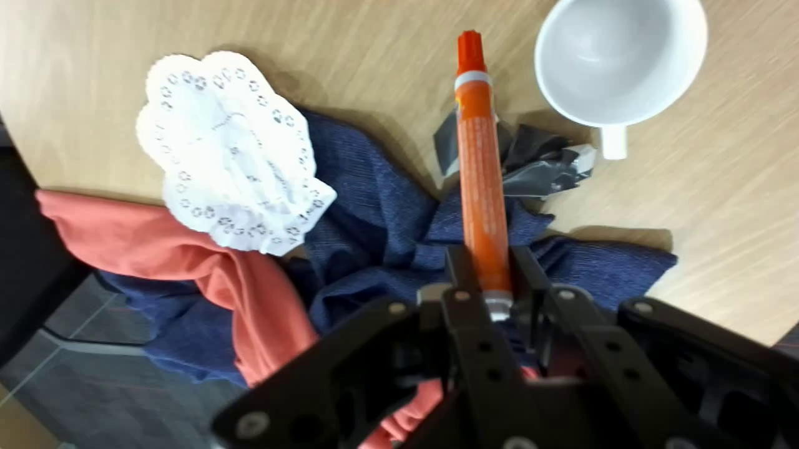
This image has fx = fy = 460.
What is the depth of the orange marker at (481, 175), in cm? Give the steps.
True span ≈ 1.5 cm
Opposite edges: (460, 178), (502, 174)
Apparent span = √((502 - 460)² + (178 - 174)²) = 42 px
Distance from the camera = focal length × true span / apparent span = 460 × 1.5 / 42 = 16.4 cm
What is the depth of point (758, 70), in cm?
33.8
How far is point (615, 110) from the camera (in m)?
0.30
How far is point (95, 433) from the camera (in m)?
2.99
